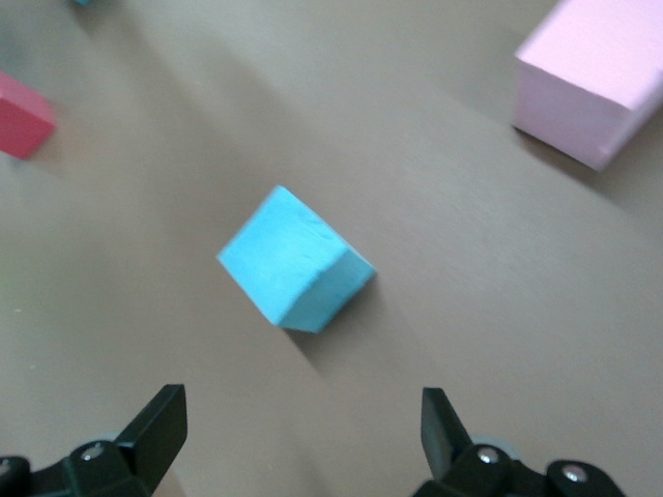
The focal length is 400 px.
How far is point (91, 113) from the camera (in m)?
0.442
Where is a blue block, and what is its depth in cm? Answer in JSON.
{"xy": [291, 263], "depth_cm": 22.9}
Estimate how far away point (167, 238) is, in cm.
35.1
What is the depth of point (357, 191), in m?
0.292
